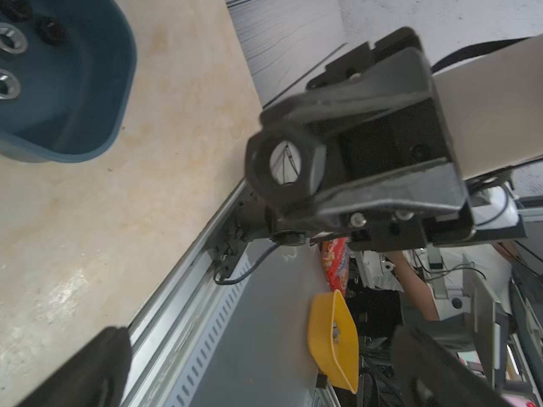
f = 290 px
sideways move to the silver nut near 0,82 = left 20.7 cm
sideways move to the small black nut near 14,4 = left 20.4 cm
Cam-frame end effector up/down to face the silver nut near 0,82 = up
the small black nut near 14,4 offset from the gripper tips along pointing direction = 21.7 cm
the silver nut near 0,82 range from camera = 23.4 cm
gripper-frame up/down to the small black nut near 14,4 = up 9.7 cm
